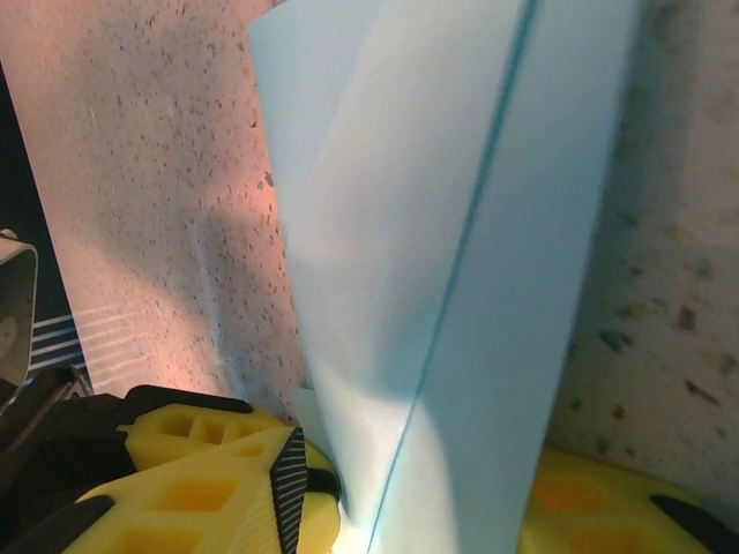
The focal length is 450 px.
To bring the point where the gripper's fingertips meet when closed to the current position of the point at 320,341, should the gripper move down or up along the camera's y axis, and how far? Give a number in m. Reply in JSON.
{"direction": "up", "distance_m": 0.019}

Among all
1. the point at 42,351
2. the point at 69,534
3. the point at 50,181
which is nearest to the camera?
the point at 69,534

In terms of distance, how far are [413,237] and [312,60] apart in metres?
0.05

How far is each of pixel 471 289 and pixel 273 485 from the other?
0.147ft

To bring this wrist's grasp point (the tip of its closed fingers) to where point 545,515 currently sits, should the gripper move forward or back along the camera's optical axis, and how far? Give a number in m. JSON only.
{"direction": "back", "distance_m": 0.035}

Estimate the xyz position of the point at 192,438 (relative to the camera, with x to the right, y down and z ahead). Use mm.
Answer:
(-53, 46, 132)

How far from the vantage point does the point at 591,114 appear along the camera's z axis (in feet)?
0.20

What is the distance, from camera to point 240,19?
0.394ft

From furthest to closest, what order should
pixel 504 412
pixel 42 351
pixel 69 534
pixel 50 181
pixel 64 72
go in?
pixel 42 351, pixel 50 181, pixel 64 72, pixel 504 412, pixel 69 534

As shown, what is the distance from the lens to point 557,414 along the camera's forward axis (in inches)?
3.06

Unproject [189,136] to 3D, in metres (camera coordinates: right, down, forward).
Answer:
(-0.066, -0.053, 0.163)

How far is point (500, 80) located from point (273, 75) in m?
0.07

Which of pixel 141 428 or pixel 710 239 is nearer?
pixel 710 239

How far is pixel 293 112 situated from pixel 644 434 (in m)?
0.10

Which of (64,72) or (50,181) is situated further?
(50,181)

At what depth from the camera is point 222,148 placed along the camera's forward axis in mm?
146

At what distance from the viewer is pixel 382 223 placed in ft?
0.30

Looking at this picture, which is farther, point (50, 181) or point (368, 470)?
point (50, 181)

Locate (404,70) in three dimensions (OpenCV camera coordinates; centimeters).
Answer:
(0.6, -3.8, 8.0)

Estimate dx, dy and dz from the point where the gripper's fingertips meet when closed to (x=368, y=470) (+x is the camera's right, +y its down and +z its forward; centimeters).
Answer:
(-0.2, 1.3, 2.1)

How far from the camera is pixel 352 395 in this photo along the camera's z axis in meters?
0.11

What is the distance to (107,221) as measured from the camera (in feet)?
0.96

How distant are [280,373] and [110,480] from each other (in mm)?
57

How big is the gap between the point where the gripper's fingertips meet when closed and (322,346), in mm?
36

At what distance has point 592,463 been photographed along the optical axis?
0.07 metres

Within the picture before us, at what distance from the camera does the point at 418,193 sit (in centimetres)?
8.3

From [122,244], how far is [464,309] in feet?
0.85
